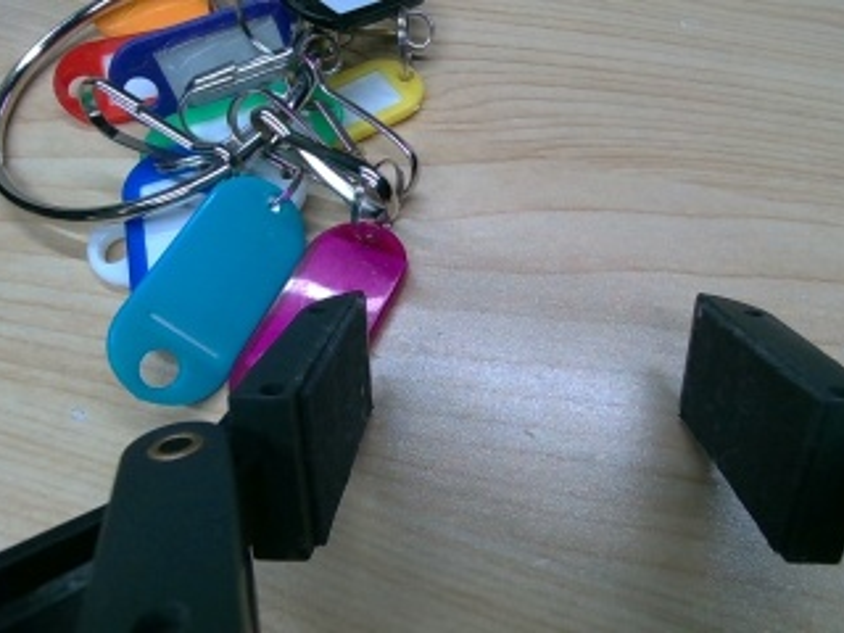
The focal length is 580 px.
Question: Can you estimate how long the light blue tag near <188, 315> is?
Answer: 4.7 centimeters

